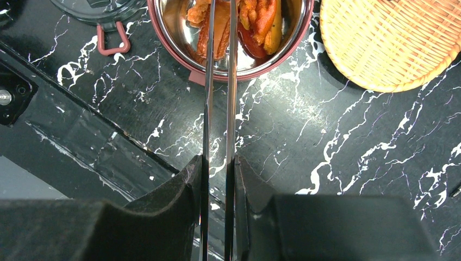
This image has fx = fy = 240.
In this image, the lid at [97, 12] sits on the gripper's left.
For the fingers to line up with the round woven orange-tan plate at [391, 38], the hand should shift 20.9 centimeters right.
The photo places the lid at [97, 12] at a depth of 28.4 centimeters.
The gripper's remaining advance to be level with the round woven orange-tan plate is 19.0 centimeters.
